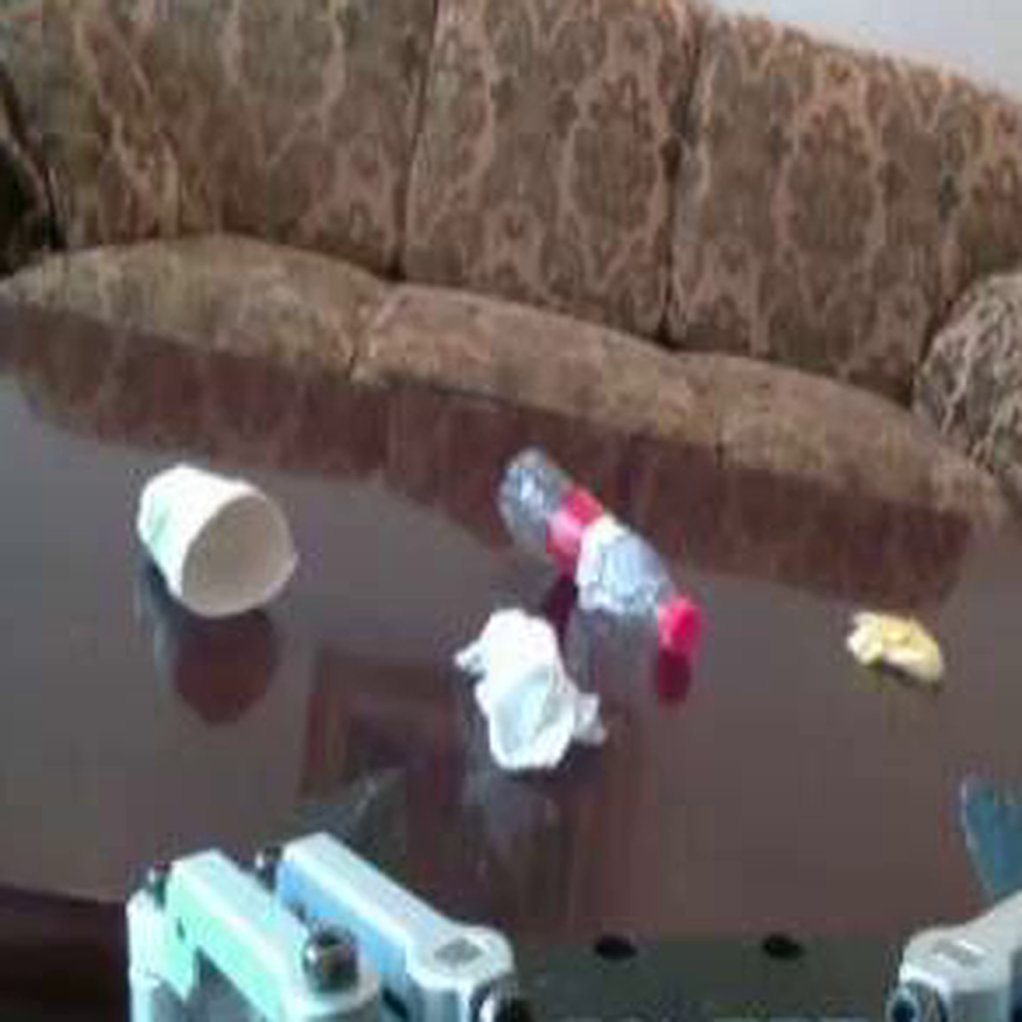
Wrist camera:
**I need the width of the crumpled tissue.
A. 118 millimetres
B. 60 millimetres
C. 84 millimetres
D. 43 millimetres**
B.

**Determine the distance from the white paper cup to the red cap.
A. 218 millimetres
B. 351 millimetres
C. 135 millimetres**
B.

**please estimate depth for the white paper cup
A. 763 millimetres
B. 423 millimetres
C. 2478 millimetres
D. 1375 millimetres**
A.

